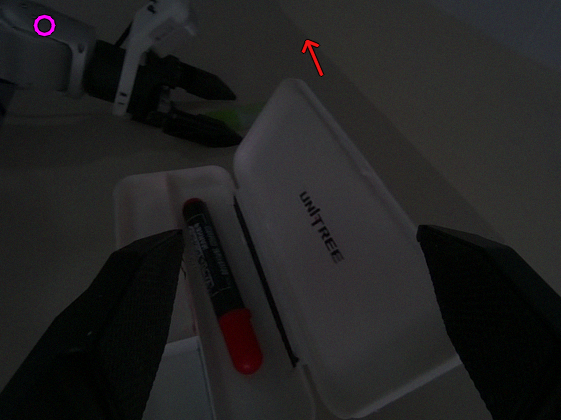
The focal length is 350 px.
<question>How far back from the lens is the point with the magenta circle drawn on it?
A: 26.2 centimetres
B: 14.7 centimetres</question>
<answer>A</answer>
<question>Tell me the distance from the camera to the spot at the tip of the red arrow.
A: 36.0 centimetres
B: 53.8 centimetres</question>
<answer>B</answer>
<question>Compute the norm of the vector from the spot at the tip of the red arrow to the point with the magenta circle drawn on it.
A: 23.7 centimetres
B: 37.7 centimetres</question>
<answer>B</answer>
